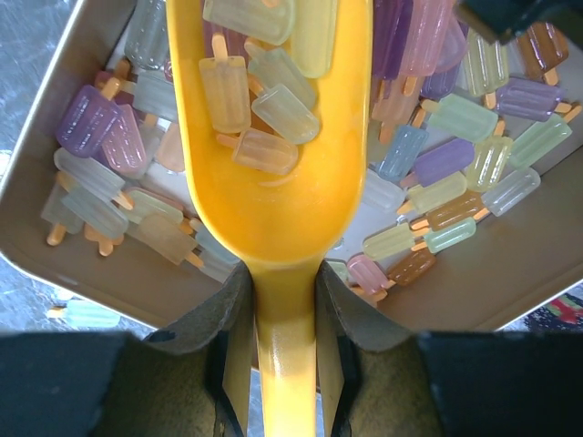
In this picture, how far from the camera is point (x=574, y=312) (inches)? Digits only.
9.1
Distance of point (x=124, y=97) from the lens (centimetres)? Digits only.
15.1
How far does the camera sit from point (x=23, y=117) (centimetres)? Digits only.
14.9
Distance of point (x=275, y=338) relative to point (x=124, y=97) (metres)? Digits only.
0.118
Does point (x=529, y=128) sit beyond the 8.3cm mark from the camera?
Yes.
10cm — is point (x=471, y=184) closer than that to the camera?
No.
